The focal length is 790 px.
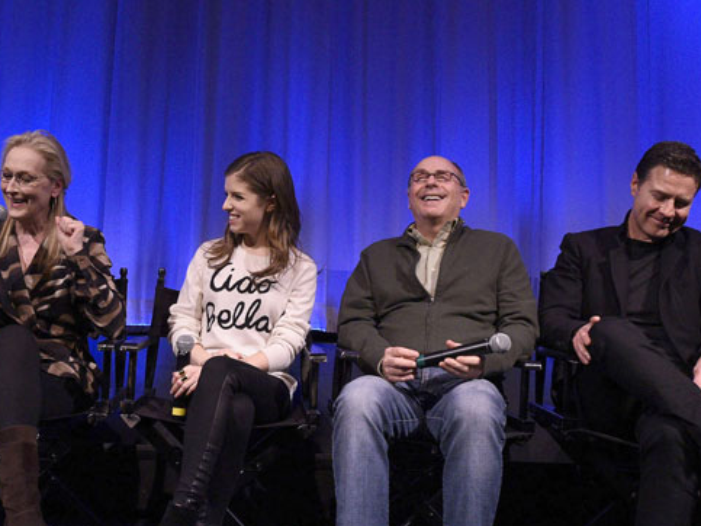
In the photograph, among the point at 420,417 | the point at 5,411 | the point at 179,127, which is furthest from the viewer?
the point at 179,127

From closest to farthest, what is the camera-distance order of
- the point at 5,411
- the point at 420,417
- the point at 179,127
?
the point at 5,411, the point at 420,417, the point at 179,127

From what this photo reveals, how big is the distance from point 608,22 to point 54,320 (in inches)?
118

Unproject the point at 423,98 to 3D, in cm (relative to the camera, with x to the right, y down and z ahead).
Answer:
(33, -80, 398)

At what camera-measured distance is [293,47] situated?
13.0 feet

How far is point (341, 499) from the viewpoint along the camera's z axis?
7.86 ft

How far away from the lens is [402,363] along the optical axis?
2556 millimetres

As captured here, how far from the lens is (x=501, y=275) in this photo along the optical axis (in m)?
3.02

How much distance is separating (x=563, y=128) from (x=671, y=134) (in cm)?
50

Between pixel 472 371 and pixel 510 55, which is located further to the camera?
pixel 510 55

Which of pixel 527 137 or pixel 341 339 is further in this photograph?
pixel 527 137

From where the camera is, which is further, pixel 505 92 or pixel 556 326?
pixel 505 92

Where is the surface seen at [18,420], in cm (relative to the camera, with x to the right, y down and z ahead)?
(-100, 47, 224)

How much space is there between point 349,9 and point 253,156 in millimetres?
1436

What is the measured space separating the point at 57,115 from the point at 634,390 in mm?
2885

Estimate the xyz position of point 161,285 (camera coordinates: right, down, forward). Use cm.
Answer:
(-77, 9, 311)

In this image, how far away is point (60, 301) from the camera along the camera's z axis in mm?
2649

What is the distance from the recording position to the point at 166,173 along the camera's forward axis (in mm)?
3835

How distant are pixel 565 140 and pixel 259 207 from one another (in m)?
1.78

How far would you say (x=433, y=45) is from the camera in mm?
4025

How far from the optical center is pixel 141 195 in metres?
3.81

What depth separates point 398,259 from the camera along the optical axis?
305cm

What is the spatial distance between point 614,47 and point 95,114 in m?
2.55
